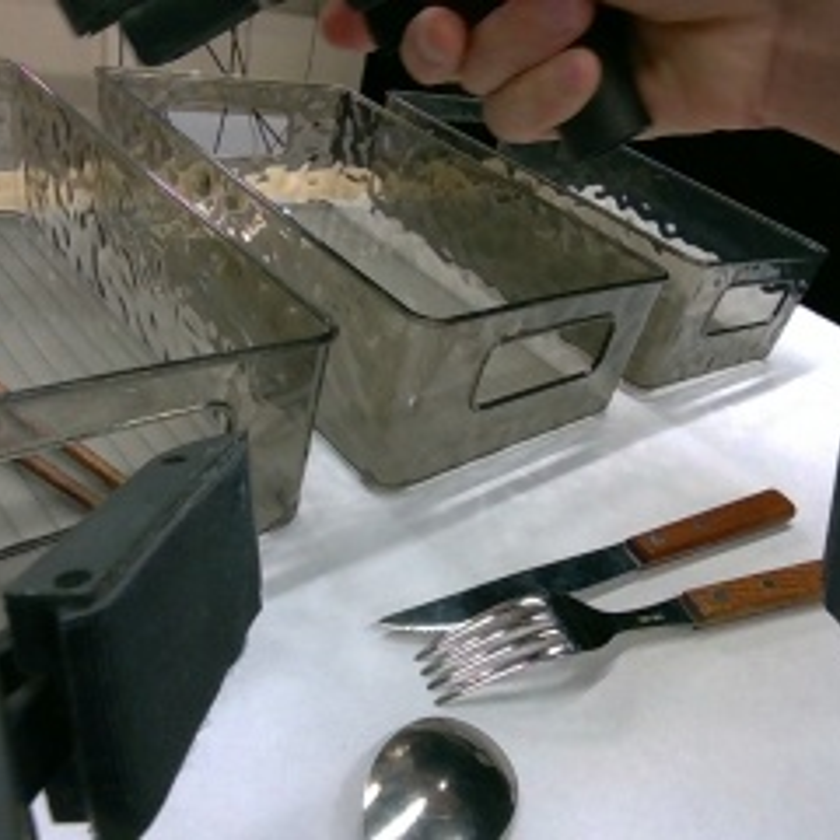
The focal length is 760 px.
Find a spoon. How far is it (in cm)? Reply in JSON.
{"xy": [439, 789], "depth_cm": 19.6}
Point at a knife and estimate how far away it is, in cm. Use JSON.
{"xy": [757, 512], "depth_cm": 33.0}
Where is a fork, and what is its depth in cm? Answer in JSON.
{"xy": [540, 628], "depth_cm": 23.4}
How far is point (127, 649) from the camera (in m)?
0.067
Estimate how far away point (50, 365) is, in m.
0.293
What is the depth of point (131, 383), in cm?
18.0
